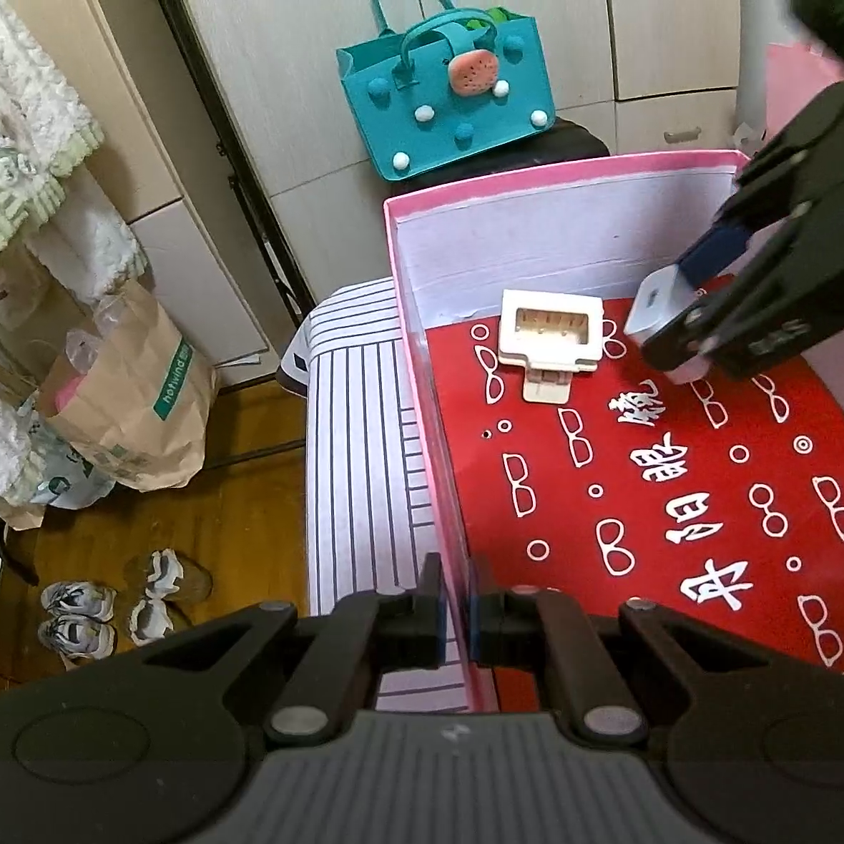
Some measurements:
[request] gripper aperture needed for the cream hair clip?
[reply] Roughly 5.1 cm
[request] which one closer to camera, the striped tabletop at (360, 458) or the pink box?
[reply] The pink box
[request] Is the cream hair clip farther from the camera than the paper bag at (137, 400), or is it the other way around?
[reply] The paper bag
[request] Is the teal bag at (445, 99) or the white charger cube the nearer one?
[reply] The white charger cube
